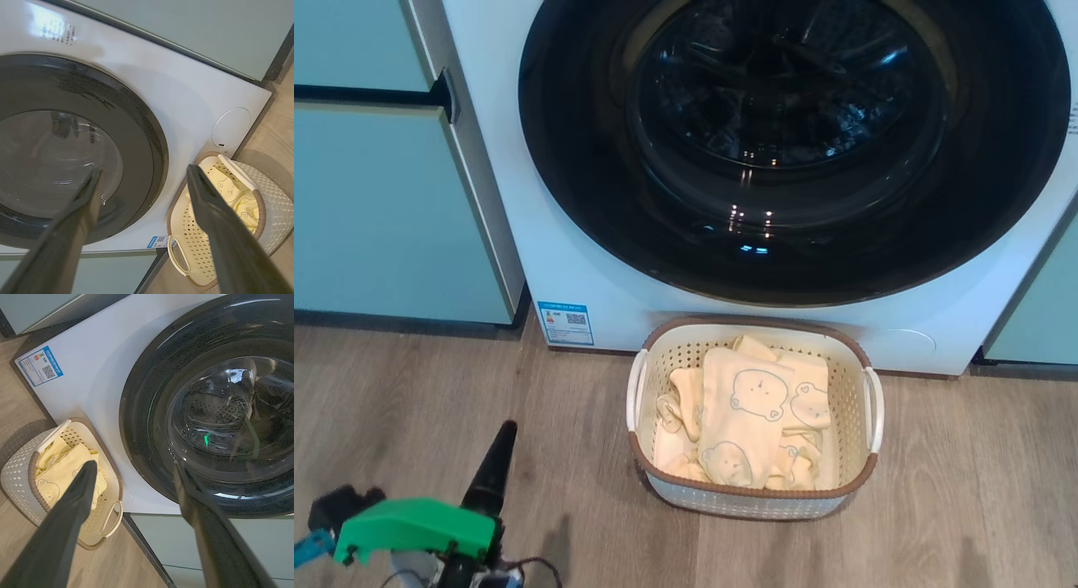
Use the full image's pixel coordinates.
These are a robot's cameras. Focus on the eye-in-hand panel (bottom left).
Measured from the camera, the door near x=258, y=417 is 42 cm away.
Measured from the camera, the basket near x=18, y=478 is 36 cm away.
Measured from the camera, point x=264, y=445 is 45 cm away.
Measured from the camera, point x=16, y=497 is 39 cm away.
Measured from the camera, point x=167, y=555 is 86 cm away.
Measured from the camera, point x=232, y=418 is 43 cm away.
